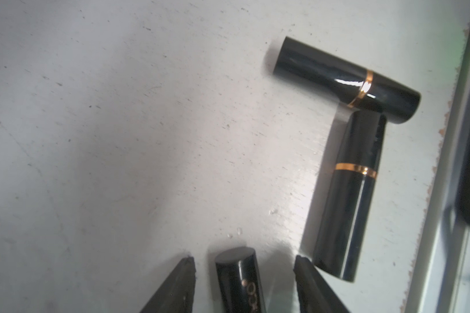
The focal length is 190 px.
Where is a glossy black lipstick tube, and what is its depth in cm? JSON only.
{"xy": [363, 88], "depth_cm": 10.4}
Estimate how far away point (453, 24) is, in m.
0.135
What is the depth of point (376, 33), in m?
0.129
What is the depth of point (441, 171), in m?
0.118
